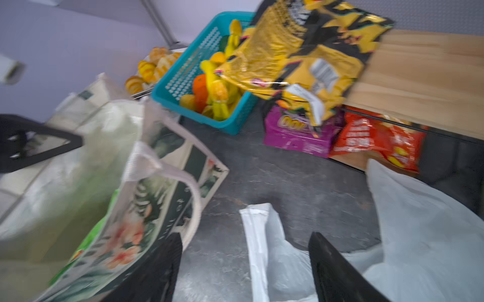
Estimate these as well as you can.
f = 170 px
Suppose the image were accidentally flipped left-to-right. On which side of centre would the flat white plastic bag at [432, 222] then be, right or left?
Left

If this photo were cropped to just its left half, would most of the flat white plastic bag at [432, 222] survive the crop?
No

